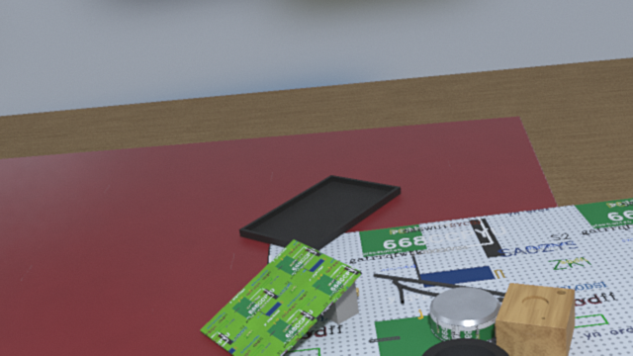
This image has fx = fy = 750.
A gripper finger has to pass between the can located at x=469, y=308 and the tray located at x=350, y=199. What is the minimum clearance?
~0.265 m
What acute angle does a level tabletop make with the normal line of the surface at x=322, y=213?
~90 deg
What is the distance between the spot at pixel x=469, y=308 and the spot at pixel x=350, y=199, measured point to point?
~0.463 m
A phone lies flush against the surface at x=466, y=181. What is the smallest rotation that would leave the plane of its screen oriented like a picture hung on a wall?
~90 deg
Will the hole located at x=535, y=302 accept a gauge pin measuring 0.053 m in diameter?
no
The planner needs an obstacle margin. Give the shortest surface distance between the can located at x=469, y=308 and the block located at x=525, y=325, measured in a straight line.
~0.005 m
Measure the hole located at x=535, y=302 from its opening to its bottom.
~0.004 m
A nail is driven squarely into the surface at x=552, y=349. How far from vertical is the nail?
~90 deg
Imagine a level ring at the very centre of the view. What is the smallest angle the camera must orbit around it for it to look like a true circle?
~69 deg
